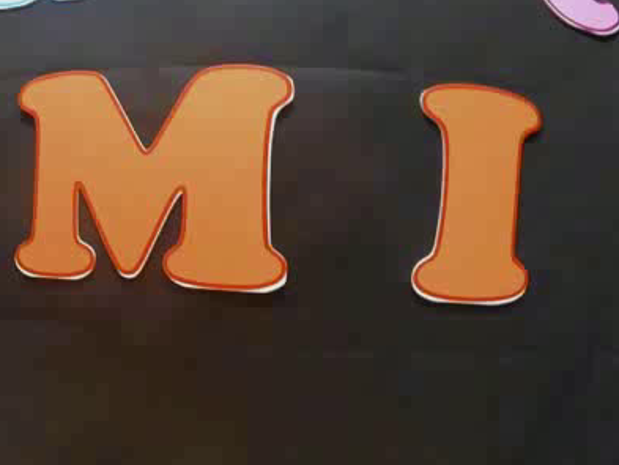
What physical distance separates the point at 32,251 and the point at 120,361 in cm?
19.9

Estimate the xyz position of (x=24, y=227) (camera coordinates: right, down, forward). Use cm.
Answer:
(-36.0, -1.5, 57.1)

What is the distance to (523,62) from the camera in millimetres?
589

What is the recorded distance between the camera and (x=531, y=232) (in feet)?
1.937

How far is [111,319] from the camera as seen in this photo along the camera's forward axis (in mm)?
579

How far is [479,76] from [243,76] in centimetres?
29.0

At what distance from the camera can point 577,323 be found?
600 mm

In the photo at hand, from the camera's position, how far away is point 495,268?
590 millimetres

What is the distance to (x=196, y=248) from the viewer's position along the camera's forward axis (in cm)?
57.6

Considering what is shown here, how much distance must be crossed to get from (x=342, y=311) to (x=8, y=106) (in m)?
0.523

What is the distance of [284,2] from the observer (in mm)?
578

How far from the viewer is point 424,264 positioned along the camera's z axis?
587mm

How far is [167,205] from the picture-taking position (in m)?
0.572

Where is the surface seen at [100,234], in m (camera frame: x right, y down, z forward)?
(-0.251, -0.001, 0.574)

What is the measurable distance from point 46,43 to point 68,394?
0.546m

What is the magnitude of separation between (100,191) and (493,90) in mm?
504

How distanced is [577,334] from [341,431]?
1.146 ft

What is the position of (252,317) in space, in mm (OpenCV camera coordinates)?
(-65, 114, 586)
